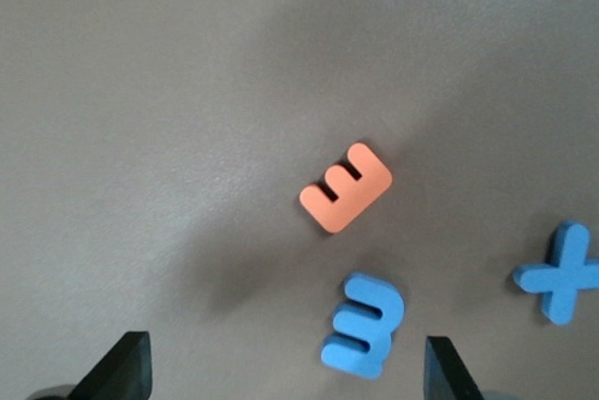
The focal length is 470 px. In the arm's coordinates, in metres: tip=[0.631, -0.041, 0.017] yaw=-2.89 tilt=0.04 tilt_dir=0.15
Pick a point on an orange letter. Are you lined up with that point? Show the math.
Orange letter: at (355, 194)
Spot straight below the gripper: (293, 333)
Gap right in the picture ≈ 0.025 m
Gap up in the picture ≈ 0.057 m
Picture right, in the arm's axes = (cos(yaw), sin(yaw)) = (cos(-2.89), sin(-2.89)) = (-0.969, -0.249)
Picture up, in the arm's axes = (-sin(yaw), cos(yaw)) = (0.249, -0.969)
Move = gap right · picture right + gap up · picture up = 0.025 · (-0.969, -0.249) + 0.057 · (0.249, -0.969) = (-0.010, -0.061) m
Target = tip + move = (0.631, -0.041) + (-0.010, -0.061) = (0.621, -0.102) m
Distance to move = √((-0.010)² + (-0.061)²) = 0.062 m
Lined up (within 0.02 m)? 0.062 ≥ 0.02, so no
